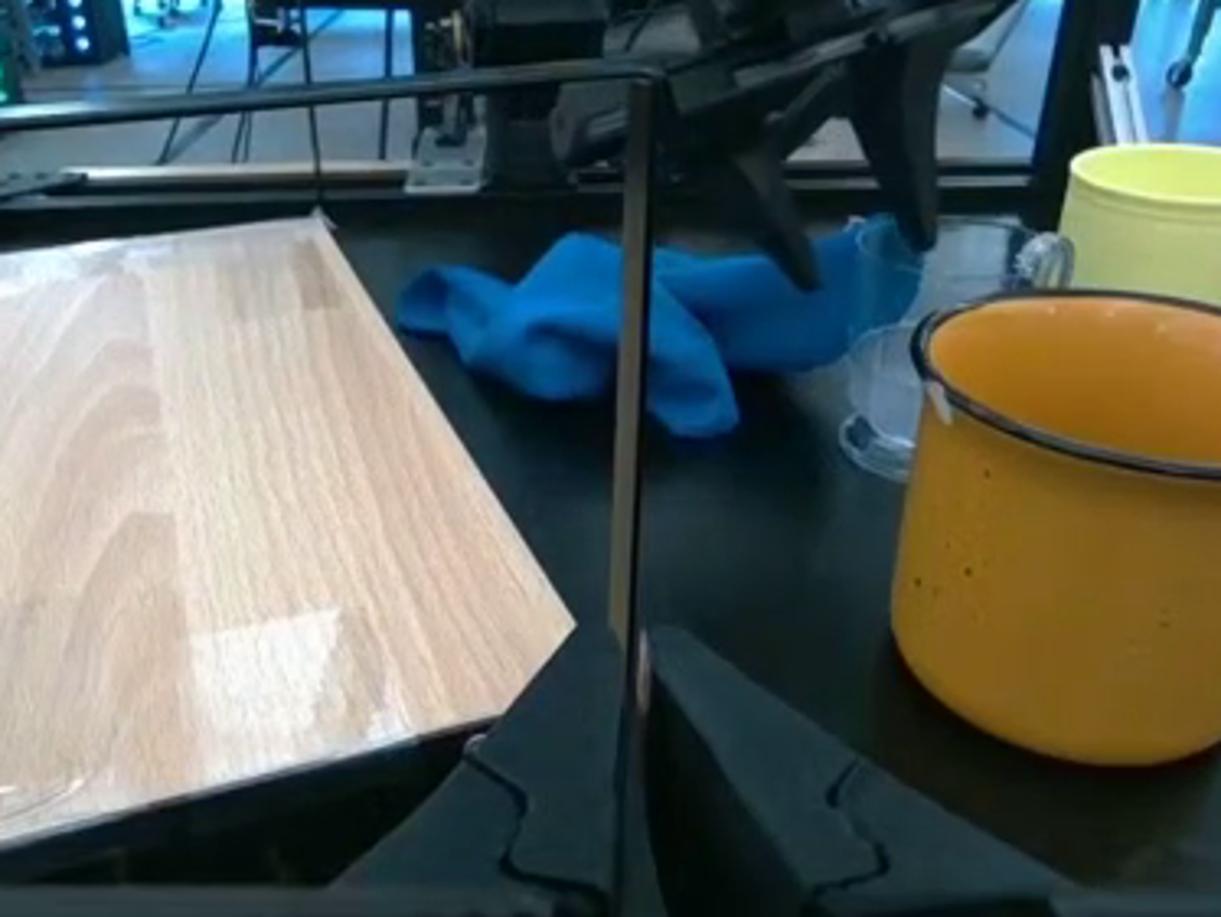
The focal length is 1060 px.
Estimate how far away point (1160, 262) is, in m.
0.422
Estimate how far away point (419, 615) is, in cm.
28.0
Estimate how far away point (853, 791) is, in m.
0.069
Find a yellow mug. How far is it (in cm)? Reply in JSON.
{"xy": [1189, 220], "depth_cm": 41.3}
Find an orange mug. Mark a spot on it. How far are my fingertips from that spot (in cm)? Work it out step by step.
Where the fingertips would meet: at (632, 680), depth: about 11.0 cm
Orange mug: at (1065, 507), depth: about 24.8 cm
Ahead = object depth - fingertip depth = 24.8 - 11.0 = 13.8 cm
Right of the fingertips: about 11.5 cm
Down from the fingertips: about -1.6 cm
Total distance = sqrt(ahead^2 + right^2 + down^2) = sqrt(13.8^2 + 11.5^2 + (-1.6)^2) = 18.0 cm
